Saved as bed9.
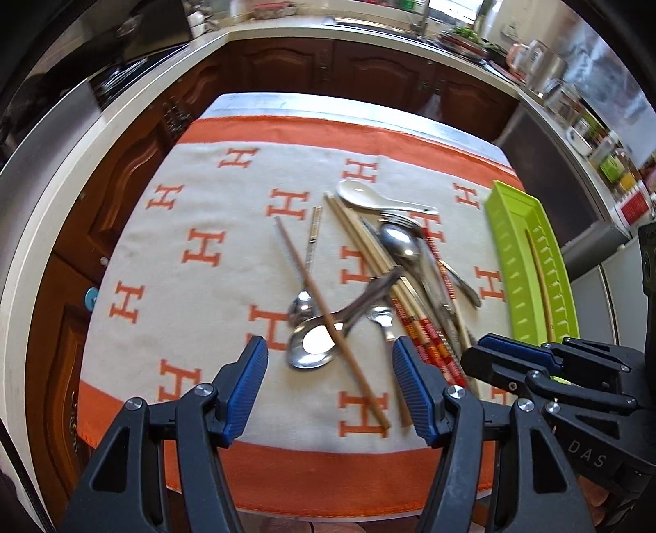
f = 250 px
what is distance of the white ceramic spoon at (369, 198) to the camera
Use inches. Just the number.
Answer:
11.7
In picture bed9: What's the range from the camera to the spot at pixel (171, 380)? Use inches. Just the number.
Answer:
7.6
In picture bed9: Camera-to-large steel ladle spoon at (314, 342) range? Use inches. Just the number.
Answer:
8.7
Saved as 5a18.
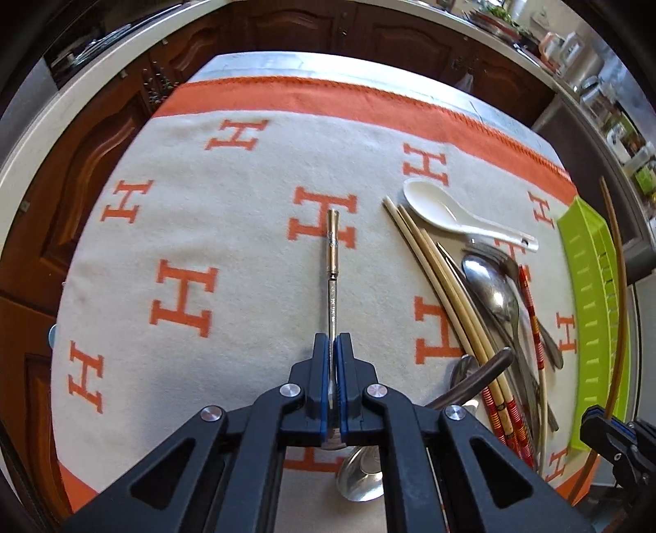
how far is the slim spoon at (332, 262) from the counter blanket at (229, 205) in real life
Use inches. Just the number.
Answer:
3.4
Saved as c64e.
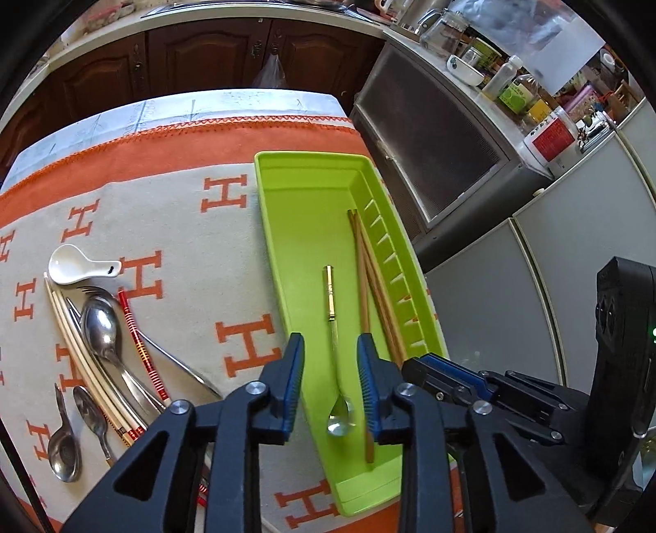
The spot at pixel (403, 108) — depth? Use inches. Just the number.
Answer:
23.4
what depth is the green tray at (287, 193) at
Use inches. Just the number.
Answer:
9.7
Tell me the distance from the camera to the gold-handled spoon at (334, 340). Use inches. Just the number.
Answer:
8.1
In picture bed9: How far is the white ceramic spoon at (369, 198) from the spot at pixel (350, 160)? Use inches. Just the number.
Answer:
3.1
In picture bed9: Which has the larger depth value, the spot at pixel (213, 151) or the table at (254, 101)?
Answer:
table at (254, 101)
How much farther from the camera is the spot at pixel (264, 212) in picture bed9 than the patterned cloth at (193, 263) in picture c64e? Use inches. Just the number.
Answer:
3.3
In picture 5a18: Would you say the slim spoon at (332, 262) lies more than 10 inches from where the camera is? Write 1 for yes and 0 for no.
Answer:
0
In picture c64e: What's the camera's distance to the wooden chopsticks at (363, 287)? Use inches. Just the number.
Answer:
9.0
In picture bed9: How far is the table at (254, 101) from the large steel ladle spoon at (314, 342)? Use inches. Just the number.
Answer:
18.4
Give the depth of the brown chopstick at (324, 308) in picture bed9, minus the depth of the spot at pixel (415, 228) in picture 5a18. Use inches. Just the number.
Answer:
2.4
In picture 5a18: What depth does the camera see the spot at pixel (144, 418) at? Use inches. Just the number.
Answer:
4.4
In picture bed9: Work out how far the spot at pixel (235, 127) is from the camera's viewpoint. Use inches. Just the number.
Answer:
13.6
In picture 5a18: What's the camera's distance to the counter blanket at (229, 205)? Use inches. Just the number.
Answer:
6.6
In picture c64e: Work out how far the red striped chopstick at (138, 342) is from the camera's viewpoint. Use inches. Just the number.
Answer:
5.7
